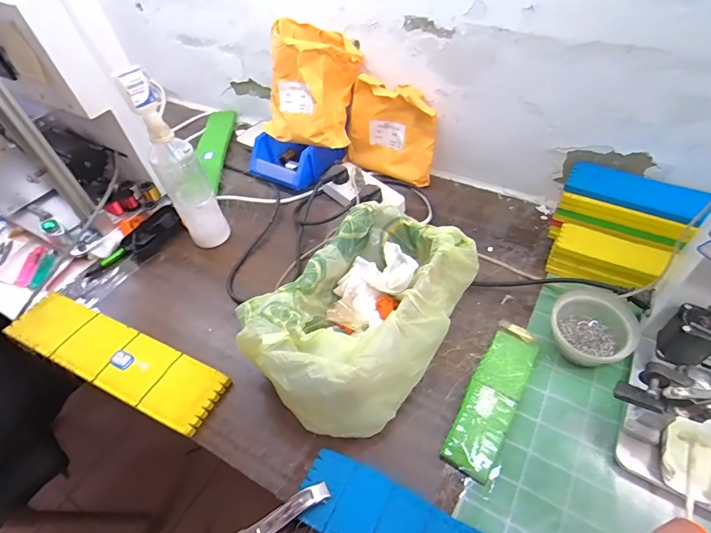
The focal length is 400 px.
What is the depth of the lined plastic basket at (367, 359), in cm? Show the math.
Edge pixels: (282, 403), (473, 240)
Physical span ~ 32.0 cm
Span in the image = sqrt((473 - 282)**2 + (403 - 240)**2) = 251 px
Depth = focal length * physical span / span in the image = 400 * 32.0 / 251 = 51.0 cm
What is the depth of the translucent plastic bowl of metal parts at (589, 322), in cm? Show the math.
Edge pixels: (550, 327), (639, 327)
Physical span ~ 11.3 cm
Span in the image = 639 - 550 = 89 px
Depth = focal length * physical span / span in the image = 400 * 11.3 / 89 = 50.8 cm
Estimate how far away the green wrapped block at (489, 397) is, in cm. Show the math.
Edge pixels: (518, 337), (462, 472)
Physical span ~ 17.6 cm
Span in the image = sqrt((518 - 462)**2 + (472 - 337)**2) = 146 px
Depth = focal length * physical span / span in the image = 400 * 17.6 / 146 = 48.2 cm
